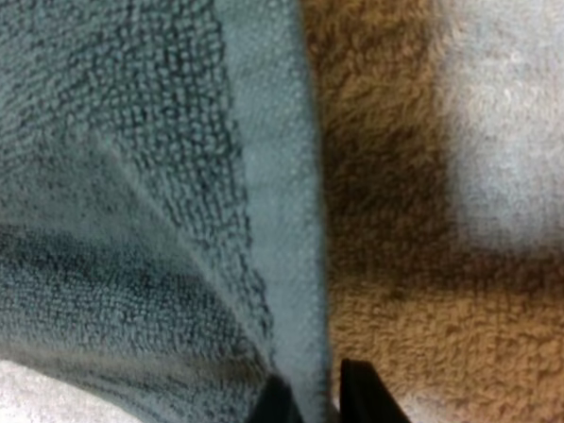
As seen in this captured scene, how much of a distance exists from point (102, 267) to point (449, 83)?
4.20 inches

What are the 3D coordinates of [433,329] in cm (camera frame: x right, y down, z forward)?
(3.8, 2.9, 14.2)

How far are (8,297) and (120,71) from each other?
0.091 meters

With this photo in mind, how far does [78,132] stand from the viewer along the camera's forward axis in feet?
0.464

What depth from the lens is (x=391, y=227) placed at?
0.456ft

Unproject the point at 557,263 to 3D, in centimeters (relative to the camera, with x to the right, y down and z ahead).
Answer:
(6.0, 1.2, 12.6)

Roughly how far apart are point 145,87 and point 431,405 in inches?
4.21

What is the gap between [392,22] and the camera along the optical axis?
0.126 metres

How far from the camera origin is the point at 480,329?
0.449 feet

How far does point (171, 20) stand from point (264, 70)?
0.076 ft

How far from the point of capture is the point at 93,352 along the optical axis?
0.175 meters

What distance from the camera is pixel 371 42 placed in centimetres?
12.9

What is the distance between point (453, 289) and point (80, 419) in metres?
0.144

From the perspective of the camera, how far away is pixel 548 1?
0.112 m

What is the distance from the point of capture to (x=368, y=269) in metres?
0.145

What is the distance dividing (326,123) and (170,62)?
0.038 meters

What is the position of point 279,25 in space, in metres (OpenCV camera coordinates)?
(-0.001, -0.038, 0.118)

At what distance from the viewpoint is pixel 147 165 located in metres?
0.136
